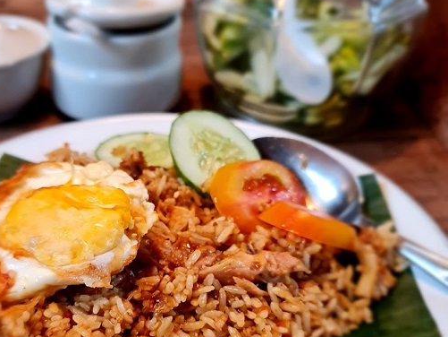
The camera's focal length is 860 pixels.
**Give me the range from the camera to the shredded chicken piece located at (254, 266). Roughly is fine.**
43 centimetres.

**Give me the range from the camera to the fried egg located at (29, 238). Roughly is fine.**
41 centimetres.

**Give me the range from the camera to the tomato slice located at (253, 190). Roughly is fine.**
45 centimetres.

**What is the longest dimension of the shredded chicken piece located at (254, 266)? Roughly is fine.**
5 centimetres.

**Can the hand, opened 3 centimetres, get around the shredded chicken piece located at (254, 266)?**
Yes.

